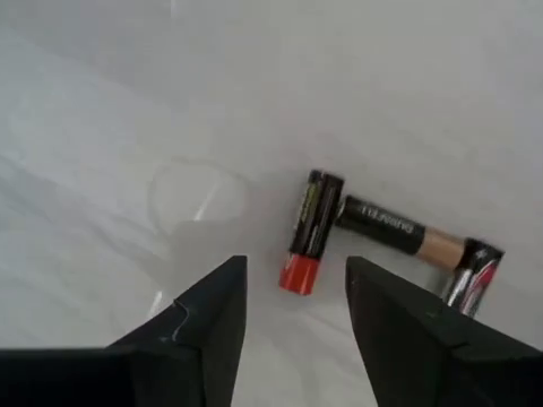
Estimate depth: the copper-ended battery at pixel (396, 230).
14.2 centimeters.
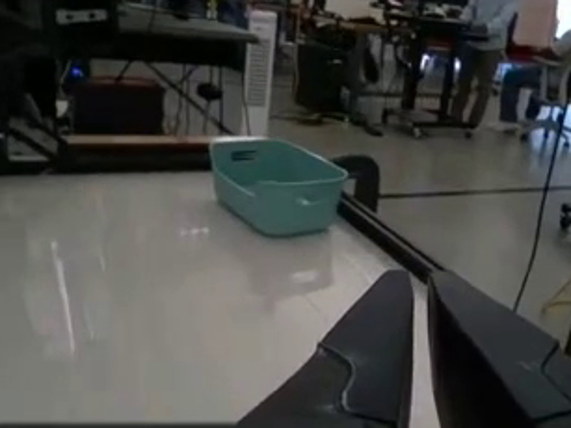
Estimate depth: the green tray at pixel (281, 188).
58.0 centimeters.
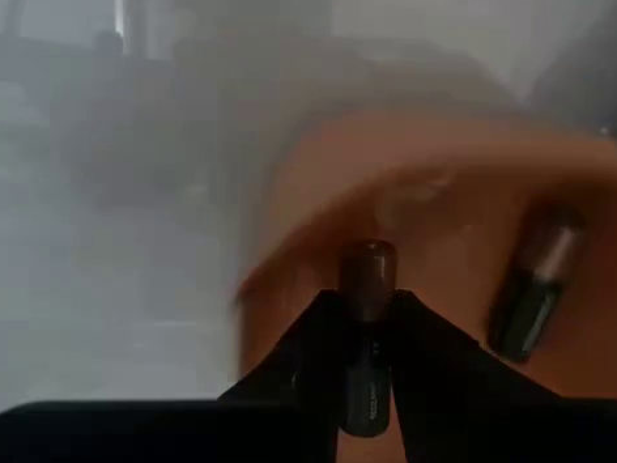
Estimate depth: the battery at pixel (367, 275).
9.2 centimeters.
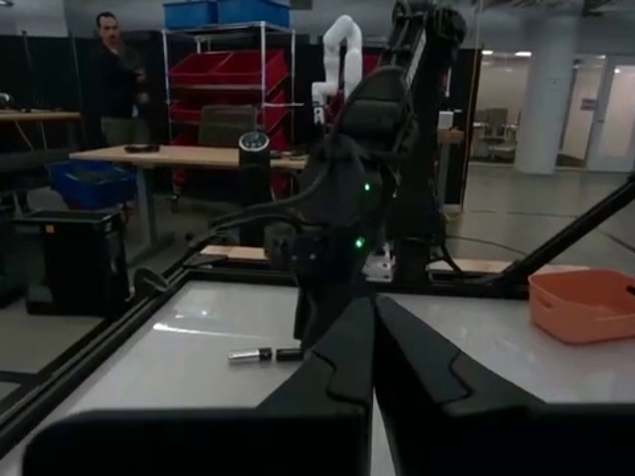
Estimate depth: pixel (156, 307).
61.9 centimeters.
